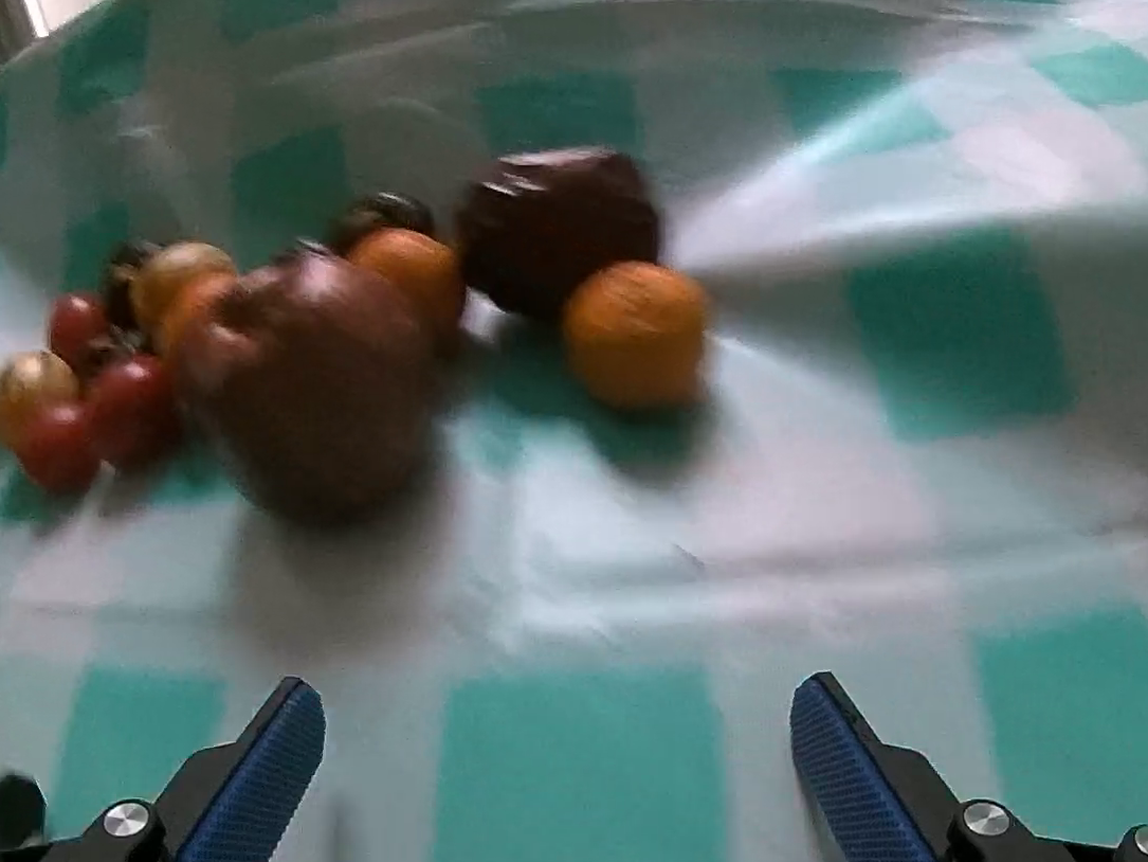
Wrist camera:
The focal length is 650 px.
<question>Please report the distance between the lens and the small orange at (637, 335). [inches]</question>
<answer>6.1 in</answer>
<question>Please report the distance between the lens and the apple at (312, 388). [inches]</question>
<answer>5.3 in</answer>
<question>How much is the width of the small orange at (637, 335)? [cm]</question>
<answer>3.7 cm</answer>
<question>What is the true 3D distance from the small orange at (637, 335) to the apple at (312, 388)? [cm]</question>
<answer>7.7 cm</answer>
